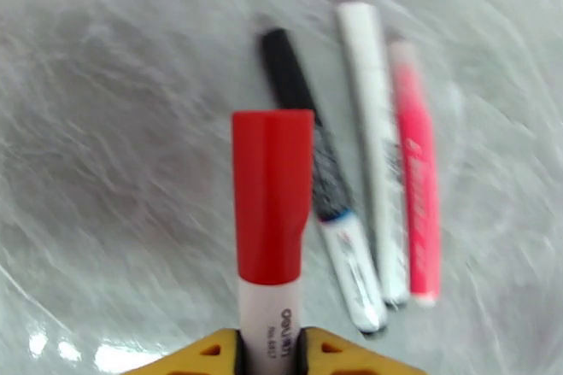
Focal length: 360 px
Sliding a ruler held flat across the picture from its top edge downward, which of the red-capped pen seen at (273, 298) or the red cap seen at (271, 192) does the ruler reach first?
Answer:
The red cap
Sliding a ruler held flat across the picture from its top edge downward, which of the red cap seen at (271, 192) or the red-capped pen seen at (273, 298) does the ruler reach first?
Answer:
The red cap
